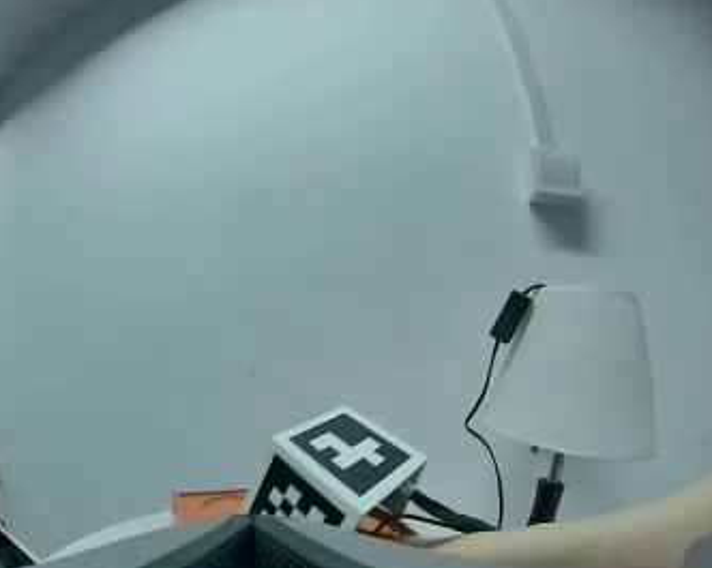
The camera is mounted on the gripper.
The spot at pixel x=157, y=193 is at a depth of seven hundred eight millimetres.
The spot at pixel x=406, y=223 sits five hundred ninety-four millimetres from the camera.
The straight-line distance between the spot at pixel x=157, y=193 and the spot at pixel x=406, y=223 is five hundred eighty-seven millimetres.
The direct distance between the spot at pixel x=112, y=438 and the spot at pixel x=305, y=389 works out to five hundred fifty-two millimetres.
